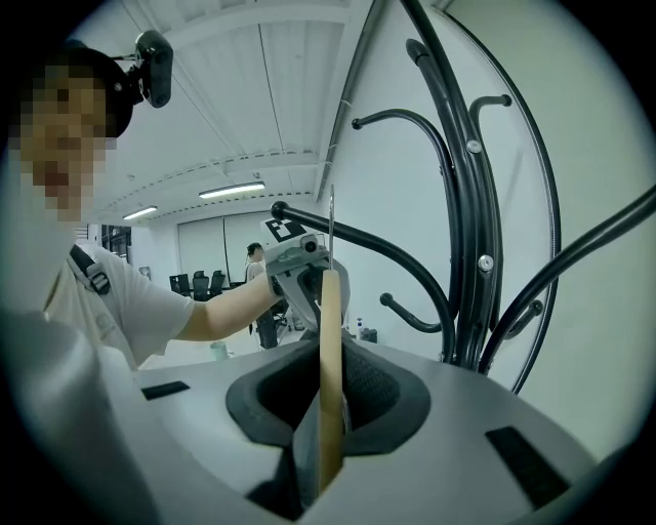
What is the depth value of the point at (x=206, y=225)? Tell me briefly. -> In camera coordinates, the point at (x=206, y=225) has a depth of 379.0 cm.
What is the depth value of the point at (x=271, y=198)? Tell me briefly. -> In camera coordinates, the point at (x=271, y=198) has a depth of 407.7 cm.
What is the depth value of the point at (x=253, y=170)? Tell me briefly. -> In camera coordinates, the point at (x=253, y=170) has a depth of 221.5 cm.
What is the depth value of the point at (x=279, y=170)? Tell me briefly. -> In camera coordinates, the point at (x=279, y=170) has a depth of 272.7 cm.
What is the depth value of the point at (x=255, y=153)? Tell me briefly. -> In camera coordinates, the point at (x=255, y=153) has a depth of 200.8 cm.
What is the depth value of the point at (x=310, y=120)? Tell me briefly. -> In camera coordinates, the point at (x=310, y=120) has a depth of 154.5 cm.
